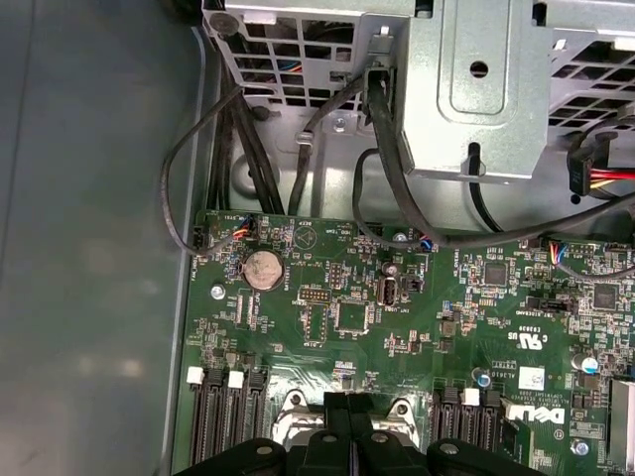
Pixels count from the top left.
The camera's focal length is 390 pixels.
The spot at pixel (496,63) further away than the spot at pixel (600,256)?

no

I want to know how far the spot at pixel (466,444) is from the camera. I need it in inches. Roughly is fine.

I'd estimate 4in.

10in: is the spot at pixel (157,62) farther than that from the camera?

no

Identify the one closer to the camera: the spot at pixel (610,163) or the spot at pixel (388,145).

The spot at pixel (388,145).

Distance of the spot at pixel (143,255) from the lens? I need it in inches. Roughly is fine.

I'd say 6in.

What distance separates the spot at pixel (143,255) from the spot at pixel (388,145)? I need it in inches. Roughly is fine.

approx 4in

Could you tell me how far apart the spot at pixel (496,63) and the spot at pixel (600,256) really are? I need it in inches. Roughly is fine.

Straight line: 5in.

